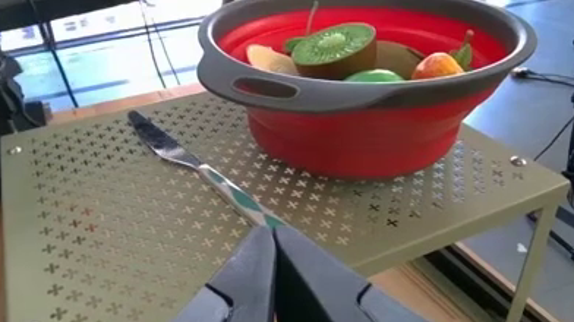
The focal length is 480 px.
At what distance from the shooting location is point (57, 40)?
335.6cm

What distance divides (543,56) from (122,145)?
3284mm

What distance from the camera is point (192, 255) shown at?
23.9 centimetres

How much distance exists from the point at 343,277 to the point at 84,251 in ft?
0.659

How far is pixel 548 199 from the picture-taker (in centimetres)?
30.1

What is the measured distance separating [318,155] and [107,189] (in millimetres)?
131

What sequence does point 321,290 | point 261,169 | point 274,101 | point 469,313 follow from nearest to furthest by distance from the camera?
point 321,290 → point 274,101 → point 261,169 → point 469,313

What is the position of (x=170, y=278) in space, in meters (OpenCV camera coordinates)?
(-0.057, 0.057, 0.225)

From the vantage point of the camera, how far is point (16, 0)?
0.740m

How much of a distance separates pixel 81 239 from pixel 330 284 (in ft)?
0.689

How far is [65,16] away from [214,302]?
881 millimetres

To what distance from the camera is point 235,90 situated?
22.9 centimetres

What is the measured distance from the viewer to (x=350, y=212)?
0.887 ft

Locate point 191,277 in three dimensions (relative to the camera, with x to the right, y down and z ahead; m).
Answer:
(-0.047, 0.056, 0.226)

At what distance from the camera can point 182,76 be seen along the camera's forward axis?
286.7 centimetres

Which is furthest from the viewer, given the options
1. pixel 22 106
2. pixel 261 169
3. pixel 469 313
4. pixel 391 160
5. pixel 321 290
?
pixel 22 106

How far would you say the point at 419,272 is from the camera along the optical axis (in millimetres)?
447

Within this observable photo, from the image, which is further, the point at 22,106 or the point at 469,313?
the point at 22,106

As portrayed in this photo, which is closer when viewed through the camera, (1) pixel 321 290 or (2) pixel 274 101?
(1) pixel 321 290

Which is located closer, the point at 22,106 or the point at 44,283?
the point at 44,283

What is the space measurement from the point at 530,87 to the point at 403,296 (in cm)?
266.4

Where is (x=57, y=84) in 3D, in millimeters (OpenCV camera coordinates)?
(-1442, -484, 2829)

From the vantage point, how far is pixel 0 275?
16.61 inches
